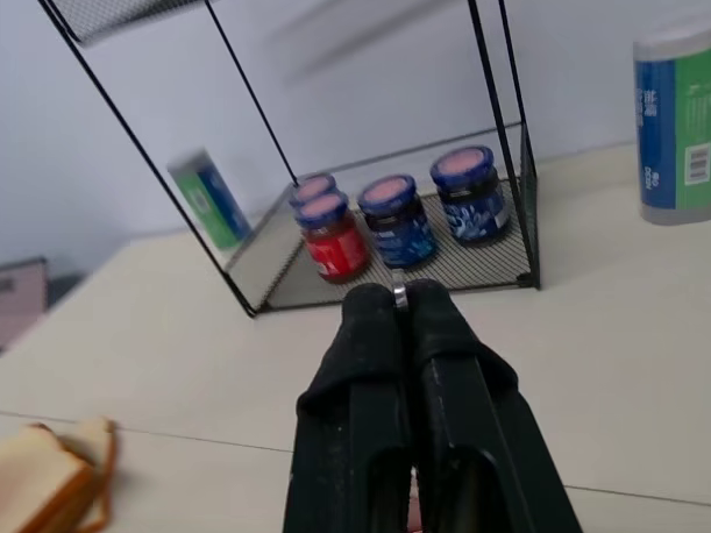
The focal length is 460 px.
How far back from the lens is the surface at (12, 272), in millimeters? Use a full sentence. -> The surface at (12, 272) lies at roughly 999 millimeters from the camera.
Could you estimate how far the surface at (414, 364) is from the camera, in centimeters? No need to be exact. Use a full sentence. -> The depth of the surface at (414, 364) is 7 centimeters.
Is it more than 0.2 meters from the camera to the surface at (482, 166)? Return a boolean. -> true
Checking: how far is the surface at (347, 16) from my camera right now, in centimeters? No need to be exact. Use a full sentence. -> The surface at (347, 16) has a depth from the camera of 50 centimeters.
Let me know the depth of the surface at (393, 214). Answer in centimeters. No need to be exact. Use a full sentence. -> The camera sees the surface at (393, 214) at a depth of 42 centimeters.
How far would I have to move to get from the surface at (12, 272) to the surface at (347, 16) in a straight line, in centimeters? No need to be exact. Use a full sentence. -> The vector from the surface at (12, 272) to the surface at (347, 16) has a length of 95 centimeters.
